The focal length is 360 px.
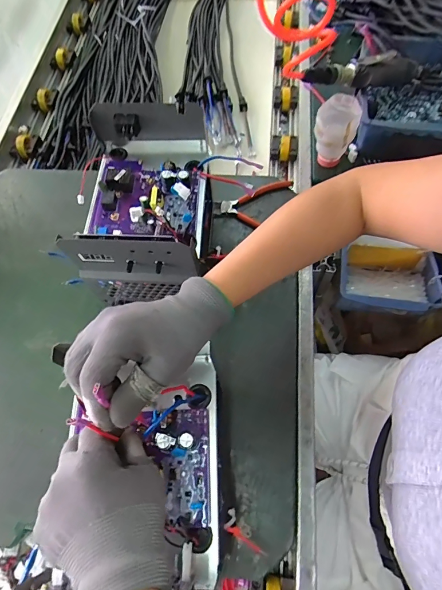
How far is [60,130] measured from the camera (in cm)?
77.5

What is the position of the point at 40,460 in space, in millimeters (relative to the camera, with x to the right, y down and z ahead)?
(-244, 224, 486)

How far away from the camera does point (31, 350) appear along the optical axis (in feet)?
1.78

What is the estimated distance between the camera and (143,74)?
34.72 inches

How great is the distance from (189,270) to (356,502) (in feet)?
1.27

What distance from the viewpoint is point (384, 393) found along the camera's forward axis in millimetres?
534

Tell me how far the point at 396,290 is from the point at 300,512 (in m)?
0.41

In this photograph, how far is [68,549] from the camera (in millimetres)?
238

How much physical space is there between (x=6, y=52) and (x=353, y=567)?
1.40 meters

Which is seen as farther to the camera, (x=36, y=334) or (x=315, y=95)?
(x=315, y=95)

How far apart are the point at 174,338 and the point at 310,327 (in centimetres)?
31.0

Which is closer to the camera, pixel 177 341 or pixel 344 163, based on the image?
pixel 177 341

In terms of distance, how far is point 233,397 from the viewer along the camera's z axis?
0.49 metres

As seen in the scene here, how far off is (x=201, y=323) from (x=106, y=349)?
75 millimetres

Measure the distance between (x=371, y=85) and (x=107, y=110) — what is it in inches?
18.02

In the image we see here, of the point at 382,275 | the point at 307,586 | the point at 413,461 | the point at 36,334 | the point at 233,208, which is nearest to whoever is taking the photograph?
the point at 413,461

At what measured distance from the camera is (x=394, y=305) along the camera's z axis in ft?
1.92

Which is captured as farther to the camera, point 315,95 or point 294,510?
point 315,95

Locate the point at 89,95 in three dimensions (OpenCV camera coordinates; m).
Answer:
(-0.318, -0.482, 0.870)

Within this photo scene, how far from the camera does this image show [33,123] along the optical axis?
81.3 centimetres

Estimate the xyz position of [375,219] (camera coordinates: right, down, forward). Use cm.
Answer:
(14.3, -7.0, 33.4)

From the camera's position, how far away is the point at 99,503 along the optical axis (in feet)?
0.79

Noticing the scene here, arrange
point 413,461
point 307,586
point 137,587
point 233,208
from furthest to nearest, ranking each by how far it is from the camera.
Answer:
1. point 233,208
2. point 307,586
3. point 413,461
4. point 137,587
